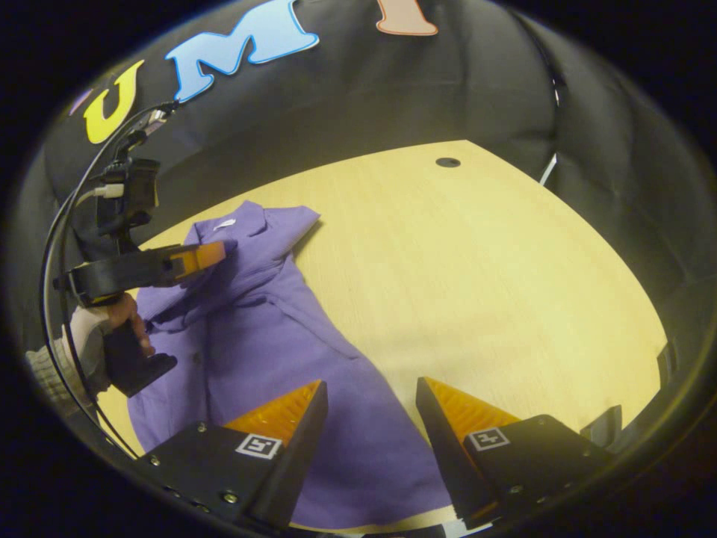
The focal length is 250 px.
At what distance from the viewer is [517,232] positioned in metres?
0.283

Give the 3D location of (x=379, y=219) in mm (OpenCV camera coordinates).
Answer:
(33, -88, 366)

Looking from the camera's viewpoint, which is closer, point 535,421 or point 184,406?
point 535,421

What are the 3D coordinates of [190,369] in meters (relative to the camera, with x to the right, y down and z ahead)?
(-0.220, 0.146, 0.230)

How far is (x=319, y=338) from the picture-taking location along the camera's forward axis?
0.234 m

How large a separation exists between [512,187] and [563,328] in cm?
30.6

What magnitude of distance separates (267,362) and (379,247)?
21.5 cm

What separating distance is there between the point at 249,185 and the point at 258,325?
0.478 meters

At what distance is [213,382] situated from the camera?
0.721ft

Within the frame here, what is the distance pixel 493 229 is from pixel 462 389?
0.244m

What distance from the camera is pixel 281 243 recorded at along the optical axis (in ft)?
1.038

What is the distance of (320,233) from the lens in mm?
372

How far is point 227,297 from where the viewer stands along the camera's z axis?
0.929 ft

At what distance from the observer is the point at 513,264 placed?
0.252m

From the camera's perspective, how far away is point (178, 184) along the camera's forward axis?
48.4 centimetres

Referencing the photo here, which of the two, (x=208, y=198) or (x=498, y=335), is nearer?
(x=498, y=335)

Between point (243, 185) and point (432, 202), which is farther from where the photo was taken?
point (243, 185)
